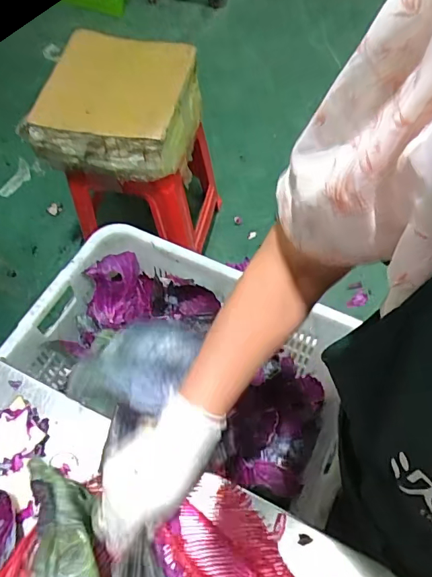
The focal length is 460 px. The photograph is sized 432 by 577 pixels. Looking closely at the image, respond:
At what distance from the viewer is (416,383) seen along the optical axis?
261mm

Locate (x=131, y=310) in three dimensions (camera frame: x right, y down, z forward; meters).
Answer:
(-0.173, 0.045, 0.934)

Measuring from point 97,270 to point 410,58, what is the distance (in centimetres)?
73.7

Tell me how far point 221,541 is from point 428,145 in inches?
16.37

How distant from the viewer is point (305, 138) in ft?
0.96

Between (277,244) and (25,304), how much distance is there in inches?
48.01

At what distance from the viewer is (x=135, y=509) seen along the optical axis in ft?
1.31

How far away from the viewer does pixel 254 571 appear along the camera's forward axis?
1.452 ft

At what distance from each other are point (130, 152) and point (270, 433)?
0.63 metres

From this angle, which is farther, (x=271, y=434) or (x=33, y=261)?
(x=33, y=261)

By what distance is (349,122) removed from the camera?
0.26 m

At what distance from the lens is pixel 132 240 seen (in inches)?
34.92

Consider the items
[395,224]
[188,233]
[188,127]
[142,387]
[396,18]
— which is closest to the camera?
[396,18]

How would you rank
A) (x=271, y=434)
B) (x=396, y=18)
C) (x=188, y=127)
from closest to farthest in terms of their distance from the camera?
(x=396, y=18) → (x=271, y=434) → (x=188, y=127)

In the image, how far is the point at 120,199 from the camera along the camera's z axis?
1138mm

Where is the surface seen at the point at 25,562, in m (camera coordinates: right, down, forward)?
(-0.187, 0.268, 0.447)

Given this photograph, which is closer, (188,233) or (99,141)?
(99,141)

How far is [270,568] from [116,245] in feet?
2.08

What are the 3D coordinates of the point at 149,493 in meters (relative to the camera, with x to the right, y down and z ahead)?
(-0.059, 0.182, 0.406)

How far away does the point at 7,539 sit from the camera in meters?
0.45

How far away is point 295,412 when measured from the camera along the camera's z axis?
0.91m

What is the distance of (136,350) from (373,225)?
1.039 feet

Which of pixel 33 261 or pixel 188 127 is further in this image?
pixel 33 261
